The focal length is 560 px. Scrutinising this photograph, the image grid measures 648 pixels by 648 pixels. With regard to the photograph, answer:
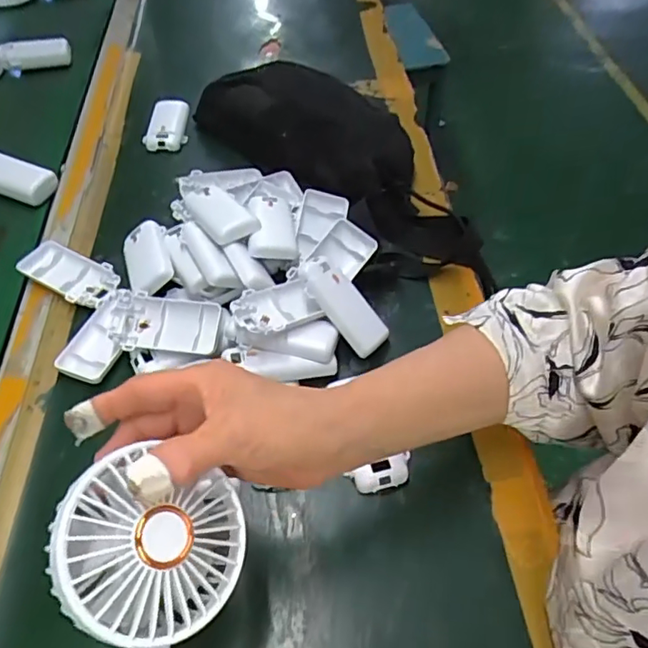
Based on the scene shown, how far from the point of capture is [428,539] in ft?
1.297

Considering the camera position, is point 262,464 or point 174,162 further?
point 174,162

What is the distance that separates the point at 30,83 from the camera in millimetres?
851

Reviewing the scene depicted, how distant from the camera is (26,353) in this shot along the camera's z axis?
0.485 metres

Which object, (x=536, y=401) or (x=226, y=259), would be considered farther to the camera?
(x=226, y=259)

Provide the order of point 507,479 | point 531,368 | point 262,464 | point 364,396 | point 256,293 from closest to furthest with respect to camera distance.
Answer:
point 262,464, point 364,396, point 531,368, point 507,479, point 256,293

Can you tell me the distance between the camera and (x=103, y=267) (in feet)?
1.761

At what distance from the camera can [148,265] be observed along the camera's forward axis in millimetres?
521

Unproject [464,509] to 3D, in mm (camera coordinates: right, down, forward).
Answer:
(103, 135, 407)

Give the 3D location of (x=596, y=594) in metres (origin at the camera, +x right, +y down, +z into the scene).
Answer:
(0.132, 0.131, 0.271)

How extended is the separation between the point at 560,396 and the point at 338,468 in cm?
16.7

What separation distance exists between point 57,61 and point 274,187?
496 millimetres

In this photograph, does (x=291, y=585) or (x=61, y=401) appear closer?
(x=291, y=585)

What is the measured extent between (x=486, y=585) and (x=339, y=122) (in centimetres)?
44.8

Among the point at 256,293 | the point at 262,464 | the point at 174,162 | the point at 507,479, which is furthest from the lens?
the point at 174,162

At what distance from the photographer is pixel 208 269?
1.602ft

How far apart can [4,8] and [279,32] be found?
1.776 feet

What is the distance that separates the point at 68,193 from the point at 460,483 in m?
0.516

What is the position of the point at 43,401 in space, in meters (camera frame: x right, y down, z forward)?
(-0.231, 0.064, 0.455)

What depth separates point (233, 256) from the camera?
1.611ft

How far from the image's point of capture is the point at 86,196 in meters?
0.609

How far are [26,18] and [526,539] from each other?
3.957 feet

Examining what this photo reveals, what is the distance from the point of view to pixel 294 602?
36.4cm
